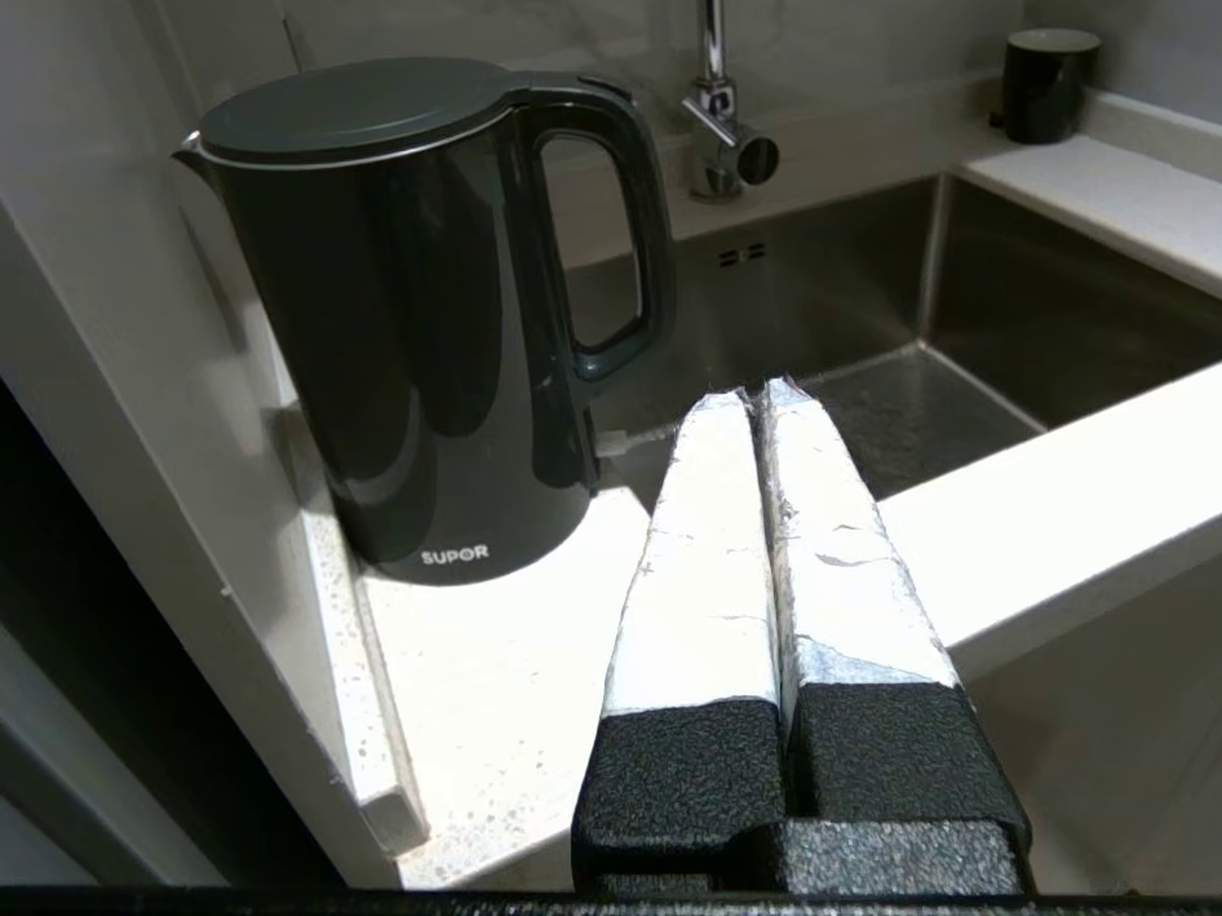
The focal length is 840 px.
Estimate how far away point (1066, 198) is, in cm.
76.2
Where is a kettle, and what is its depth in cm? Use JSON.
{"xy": [368, 164], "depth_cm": 29.8}
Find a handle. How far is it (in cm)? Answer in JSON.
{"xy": [580, 106], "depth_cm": 34.2}
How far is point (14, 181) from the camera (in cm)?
15.1
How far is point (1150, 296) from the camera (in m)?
0.695
